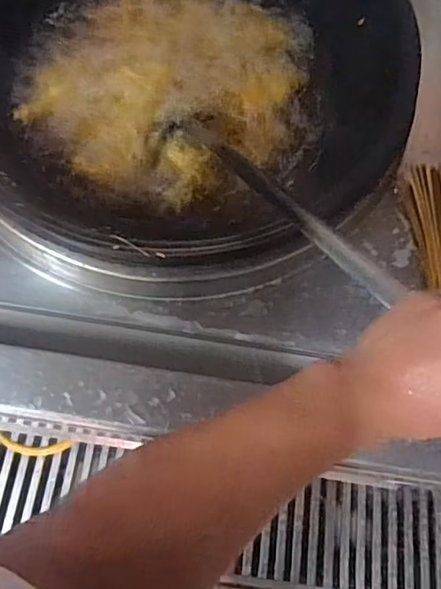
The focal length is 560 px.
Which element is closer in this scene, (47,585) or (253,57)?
(47,585)

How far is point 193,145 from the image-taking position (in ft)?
3.124

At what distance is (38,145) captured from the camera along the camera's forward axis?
0.908 metres

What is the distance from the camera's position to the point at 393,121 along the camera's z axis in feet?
2.718

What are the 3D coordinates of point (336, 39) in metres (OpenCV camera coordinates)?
(0.213, -0.466, 0.973)

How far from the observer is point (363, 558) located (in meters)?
1.527

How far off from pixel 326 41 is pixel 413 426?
0.820 meters

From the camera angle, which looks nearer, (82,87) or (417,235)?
(417,235)

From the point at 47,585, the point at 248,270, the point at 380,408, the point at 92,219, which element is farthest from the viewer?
the point at 92,219

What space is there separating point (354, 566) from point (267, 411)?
4.244ft

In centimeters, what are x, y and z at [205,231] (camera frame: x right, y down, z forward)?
(-2.5, -10.5, 91.7)

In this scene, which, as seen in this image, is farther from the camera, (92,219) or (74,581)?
(92,219)

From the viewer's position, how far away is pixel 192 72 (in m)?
0.966

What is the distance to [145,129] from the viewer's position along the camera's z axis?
948 millimetres

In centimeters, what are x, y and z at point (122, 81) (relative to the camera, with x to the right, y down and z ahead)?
(-17.4, -37.9, 95.9)

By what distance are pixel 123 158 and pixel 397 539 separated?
1.212 m

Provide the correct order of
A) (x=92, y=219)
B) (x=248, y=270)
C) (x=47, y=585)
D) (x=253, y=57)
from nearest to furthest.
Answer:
(x=47, y=585) < (x=248, y=270) < (x=92, y=219) < (x=253, y=57)

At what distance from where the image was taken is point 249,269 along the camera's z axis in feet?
2.593

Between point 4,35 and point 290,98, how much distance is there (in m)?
0.515

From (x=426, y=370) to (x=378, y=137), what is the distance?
1.768ft

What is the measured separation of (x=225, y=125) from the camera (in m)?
0.967

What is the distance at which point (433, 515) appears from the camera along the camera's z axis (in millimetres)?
1560

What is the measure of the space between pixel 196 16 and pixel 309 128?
0.308 meters
